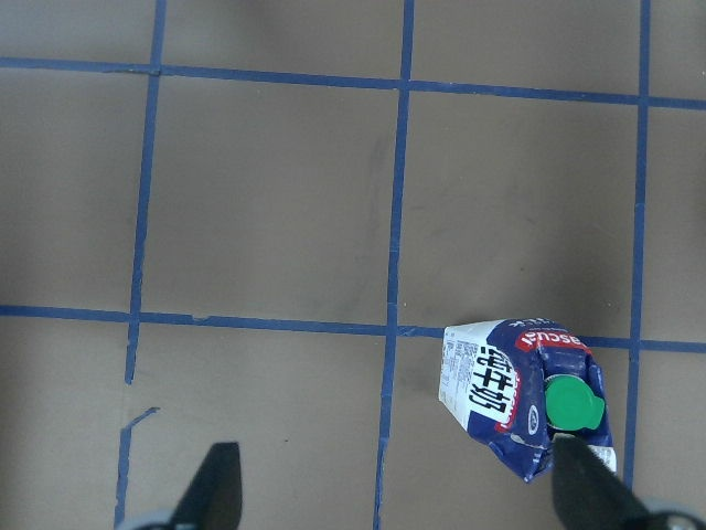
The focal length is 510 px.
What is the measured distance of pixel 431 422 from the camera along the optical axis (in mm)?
487

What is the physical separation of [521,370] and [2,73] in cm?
53.3

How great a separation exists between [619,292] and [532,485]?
20.3 centimetres

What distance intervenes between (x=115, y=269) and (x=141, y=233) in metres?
0.042

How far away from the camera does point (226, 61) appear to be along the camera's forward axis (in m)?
0.491

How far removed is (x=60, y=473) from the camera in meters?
0.481

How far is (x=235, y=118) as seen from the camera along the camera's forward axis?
0.490 metres

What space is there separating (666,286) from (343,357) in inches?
12.56

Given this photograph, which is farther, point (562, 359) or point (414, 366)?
point (414, 366)

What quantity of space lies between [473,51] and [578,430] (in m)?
0.362

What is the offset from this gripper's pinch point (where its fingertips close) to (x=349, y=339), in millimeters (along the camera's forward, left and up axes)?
(327, 18, -13)

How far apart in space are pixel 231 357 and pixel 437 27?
1.225 ft

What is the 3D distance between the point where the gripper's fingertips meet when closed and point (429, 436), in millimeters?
348

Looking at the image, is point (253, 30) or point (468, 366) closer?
point (468, 366)

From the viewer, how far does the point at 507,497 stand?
487 mm

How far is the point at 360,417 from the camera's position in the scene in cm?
48.6

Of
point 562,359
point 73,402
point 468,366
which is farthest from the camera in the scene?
point 73,402

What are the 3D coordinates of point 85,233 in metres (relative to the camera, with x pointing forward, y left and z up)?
(0.485, 0.255, 0.030)

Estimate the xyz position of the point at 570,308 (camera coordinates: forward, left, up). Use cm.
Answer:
(49.2, -20.7, -4.2)

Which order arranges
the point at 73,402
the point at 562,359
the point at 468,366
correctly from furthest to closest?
the point at 73,402 → the point at 468,366 → the point at 562,359

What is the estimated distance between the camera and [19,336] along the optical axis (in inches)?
18.98

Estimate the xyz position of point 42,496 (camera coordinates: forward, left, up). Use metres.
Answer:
(0.480, 0.295, -0.218)

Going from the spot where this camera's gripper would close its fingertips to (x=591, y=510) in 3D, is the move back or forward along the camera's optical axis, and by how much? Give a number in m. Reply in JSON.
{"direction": "back", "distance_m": 0.040}

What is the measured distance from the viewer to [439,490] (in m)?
0.486

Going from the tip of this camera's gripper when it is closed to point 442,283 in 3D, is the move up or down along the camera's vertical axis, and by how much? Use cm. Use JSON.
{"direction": "up", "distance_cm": 4.0}

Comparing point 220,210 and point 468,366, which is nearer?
point 468,366

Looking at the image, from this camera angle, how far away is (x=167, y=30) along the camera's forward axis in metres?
0.491
